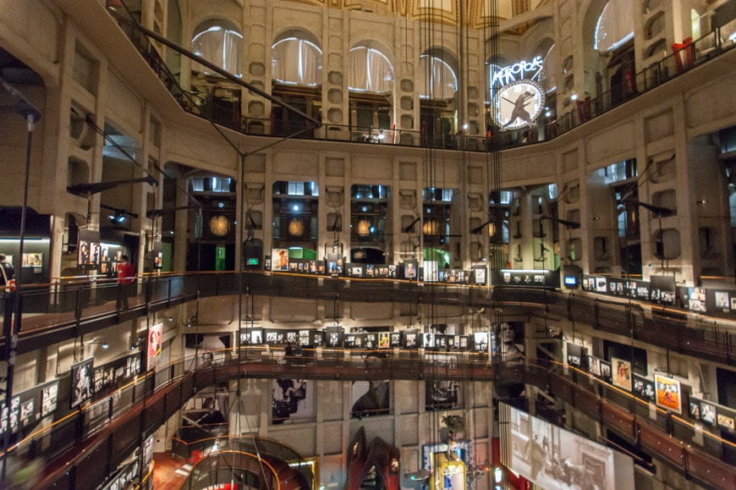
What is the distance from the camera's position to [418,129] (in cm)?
1853

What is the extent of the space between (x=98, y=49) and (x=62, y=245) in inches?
190

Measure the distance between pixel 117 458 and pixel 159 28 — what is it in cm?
1267

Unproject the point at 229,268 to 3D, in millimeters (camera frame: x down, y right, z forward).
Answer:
(1181, -6894, 18875)

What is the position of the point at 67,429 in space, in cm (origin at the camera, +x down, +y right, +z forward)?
(302, -492, 620)

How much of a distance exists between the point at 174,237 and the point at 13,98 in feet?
31.7

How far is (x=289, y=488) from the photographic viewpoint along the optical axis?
11977 millimetres

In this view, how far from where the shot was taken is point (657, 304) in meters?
11.3

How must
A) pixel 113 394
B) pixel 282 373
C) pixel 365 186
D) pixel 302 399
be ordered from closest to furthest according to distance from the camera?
pixel 113 394 → pixel 282 373 → pixel 302 399 → pixel 365 186

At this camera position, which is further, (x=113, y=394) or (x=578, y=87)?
(x=578, y=87)

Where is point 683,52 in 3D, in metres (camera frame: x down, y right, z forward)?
(-5.57, 9.13, 10.98)

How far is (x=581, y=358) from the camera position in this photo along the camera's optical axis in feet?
43.7

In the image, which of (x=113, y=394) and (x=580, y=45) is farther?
(x=580, y=45)

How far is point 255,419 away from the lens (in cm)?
1562

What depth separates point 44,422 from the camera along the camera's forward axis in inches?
265

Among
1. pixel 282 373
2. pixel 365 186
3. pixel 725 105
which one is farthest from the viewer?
pixel 365 186

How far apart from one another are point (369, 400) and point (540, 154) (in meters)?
13.7

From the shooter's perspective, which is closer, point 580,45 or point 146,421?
point 146,421

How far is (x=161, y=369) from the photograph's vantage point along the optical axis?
34.4ft

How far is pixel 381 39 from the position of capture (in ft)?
61.4

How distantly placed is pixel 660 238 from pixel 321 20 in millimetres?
16707

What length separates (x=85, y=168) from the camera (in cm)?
890

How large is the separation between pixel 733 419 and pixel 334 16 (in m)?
20.2
